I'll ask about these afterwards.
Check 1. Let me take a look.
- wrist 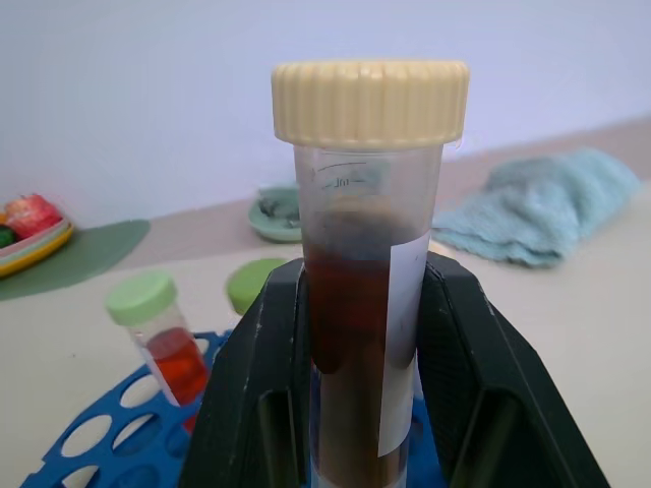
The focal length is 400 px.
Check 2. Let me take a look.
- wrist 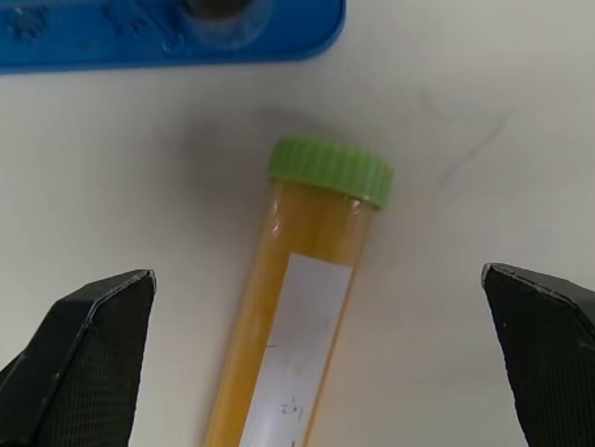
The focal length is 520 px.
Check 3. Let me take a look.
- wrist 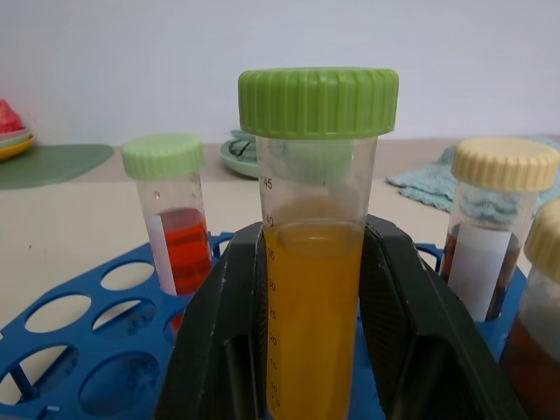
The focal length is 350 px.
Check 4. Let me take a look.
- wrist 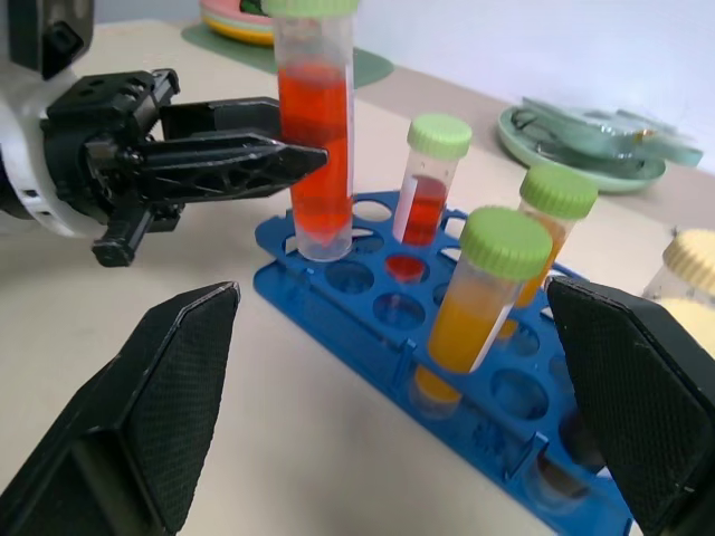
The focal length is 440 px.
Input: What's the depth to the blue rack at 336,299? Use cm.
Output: 23.6 cm.
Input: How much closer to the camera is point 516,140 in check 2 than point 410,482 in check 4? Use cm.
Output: 5.1 cm.
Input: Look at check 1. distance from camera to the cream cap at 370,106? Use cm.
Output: 6.0 cm.
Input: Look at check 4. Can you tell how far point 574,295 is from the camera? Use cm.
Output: 9.0 cm.
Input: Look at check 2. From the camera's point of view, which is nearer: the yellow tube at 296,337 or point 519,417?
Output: Point 519,417.
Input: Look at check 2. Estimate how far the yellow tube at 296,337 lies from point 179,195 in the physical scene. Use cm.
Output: 6.3 cm.
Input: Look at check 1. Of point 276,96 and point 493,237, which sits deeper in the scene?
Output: Point 493,237.
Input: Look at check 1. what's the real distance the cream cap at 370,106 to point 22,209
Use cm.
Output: 77.3 cm.
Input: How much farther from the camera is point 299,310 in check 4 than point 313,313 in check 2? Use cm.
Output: 12.4 cm.
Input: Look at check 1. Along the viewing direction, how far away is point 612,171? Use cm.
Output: 37.2 cm.
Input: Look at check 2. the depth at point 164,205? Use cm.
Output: 17.2 cm.
